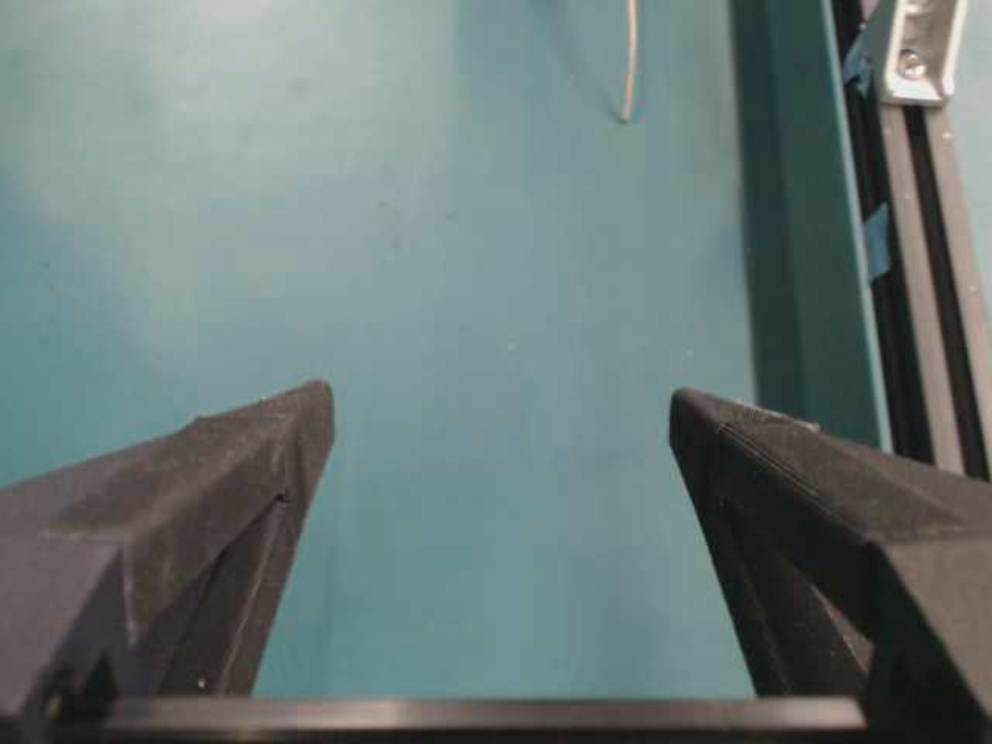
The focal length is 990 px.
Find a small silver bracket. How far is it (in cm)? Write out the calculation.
Position in the image: (910, 34)
Opposite edges: (866, 48), (957, 53)
Apparent span = √((957 - 866)² + (53 - 48)²) = 91 px
Actual span ≈ 2.3 cm
Depth = focal length × actual span / apparent span = 990 × 2.3 / 91 = 25.0 cm
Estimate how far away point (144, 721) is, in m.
0.095
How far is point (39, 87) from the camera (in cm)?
29.7
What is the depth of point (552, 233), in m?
0.284
